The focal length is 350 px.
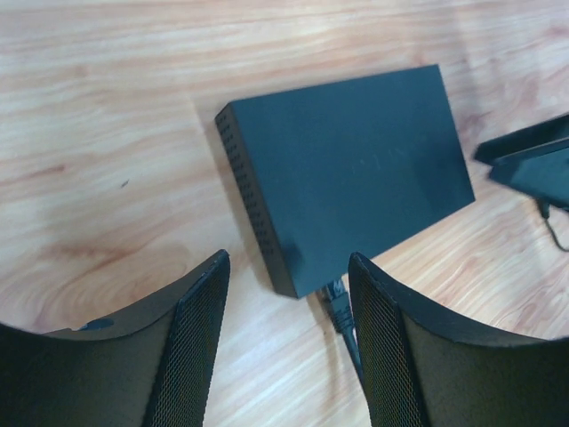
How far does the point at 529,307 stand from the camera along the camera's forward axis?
0.314 metres

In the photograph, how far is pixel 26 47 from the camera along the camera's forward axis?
14.2cm

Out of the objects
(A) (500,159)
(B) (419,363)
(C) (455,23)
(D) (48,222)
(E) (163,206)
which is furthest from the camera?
(C) (455,23)

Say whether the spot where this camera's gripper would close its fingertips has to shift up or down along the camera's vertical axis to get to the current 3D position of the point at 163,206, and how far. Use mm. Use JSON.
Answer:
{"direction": "up", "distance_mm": 25}

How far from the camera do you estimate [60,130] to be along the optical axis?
0.146 meters

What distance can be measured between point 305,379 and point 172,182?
129 millimetres

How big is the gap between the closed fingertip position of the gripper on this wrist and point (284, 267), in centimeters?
1.9

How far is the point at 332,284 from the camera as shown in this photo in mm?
187

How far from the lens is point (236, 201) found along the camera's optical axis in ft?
0.599

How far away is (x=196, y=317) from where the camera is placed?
0.325 feet

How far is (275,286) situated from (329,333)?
0.160 feet

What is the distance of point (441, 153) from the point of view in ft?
0.750

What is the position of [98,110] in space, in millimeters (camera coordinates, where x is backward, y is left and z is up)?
(-153, 86, 47)

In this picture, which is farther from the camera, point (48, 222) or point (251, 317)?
point (251, 317)

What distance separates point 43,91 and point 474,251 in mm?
298

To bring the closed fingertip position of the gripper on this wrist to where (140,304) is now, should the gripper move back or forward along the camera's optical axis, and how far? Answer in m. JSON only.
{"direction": "back", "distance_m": 0.060}

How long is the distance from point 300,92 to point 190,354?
13.5 cm

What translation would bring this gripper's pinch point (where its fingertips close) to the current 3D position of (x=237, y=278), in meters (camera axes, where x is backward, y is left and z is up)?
(-0.030, 0.026, -0.012)

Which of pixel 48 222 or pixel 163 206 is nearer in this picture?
pixel 48 222

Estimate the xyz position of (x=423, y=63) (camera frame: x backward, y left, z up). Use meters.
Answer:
(-0.267, -0.103, 0.118)

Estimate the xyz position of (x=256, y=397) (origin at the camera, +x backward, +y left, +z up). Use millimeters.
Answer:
(-179, 18, -94)

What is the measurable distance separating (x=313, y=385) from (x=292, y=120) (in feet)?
0.480

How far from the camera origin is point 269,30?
0.660ft

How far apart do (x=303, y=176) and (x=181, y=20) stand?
0.333ft

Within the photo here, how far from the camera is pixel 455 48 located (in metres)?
0.289

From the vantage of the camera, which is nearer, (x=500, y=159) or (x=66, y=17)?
(x=66, y=17)

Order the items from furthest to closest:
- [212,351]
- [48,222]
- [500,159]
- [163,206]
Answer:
[500,159], [163,206], [48,222], [212,351]
